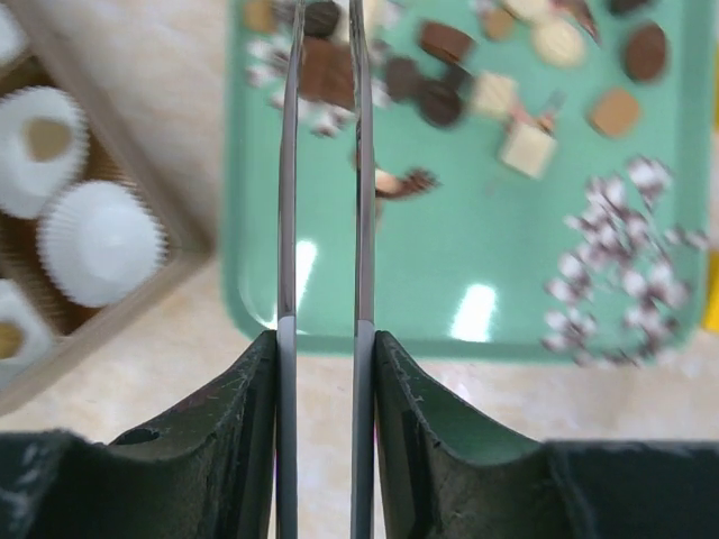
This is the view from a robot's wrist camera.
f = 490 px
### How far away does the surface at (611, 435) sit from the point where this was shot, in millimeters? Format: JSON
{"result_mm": 331}

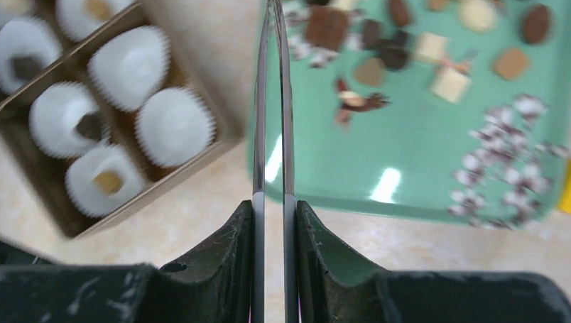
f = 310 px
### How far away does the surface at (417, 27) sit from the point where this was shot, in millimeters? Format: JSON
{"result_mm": 309}

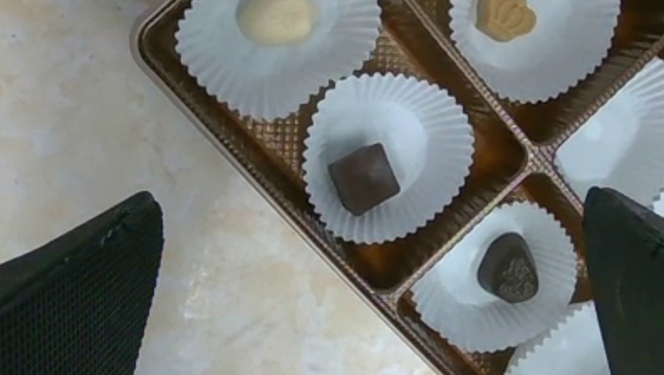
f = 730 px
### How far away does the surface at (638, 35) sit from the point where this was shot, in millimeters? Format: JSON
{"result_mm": 331}

